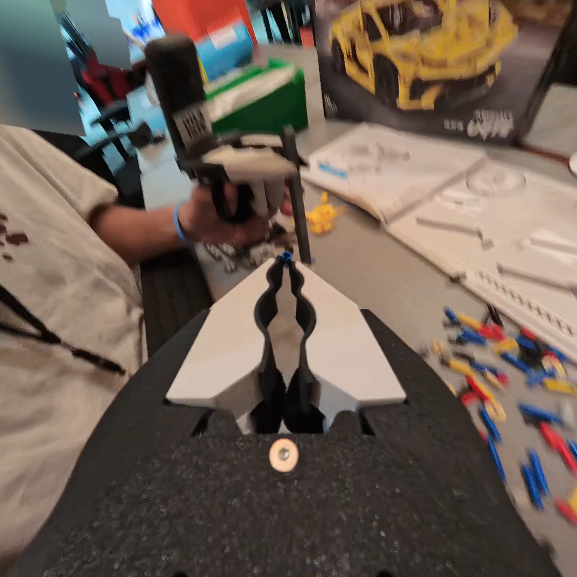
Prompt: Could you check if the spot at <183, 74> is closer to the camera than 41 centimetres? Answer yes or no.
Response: yes

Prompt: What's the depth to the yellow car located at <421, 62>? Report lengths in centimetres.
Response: That's 37.3 centimetres.

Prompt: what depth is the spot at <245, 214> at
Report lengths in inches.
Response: It's roughly 9.8 inches from the lens.

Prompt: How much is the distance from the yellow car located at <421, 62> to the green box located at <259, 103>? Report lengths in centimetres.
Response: approx 29.7 centimetres

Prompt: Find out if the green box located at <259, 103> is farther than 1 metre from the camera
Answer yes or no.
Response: no

